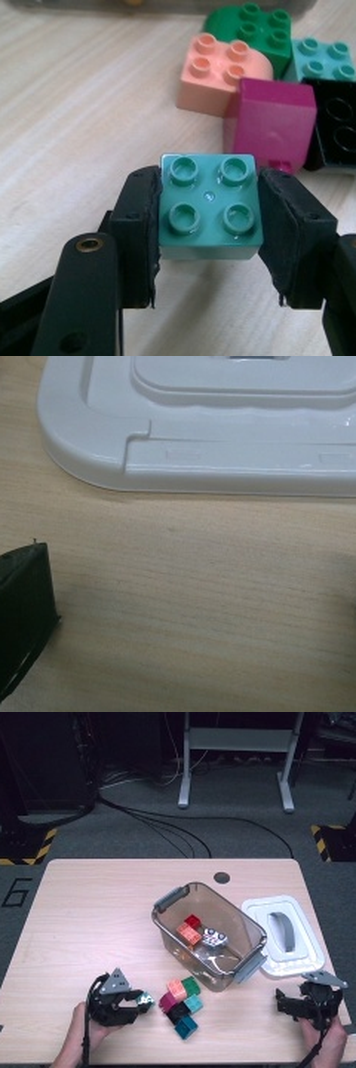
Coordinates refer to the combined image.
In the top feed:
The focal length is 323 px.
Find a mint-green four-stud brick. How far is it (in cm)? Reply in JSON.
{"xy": [209, 223], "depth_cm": 9.4}
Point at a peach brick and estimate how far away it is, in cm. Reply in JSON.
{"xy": [217, 70], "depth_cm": 15.1}
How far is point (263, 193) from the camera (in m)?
0.094
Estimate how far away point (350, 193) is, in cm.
15.1
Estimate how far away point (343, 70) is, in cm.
16.1
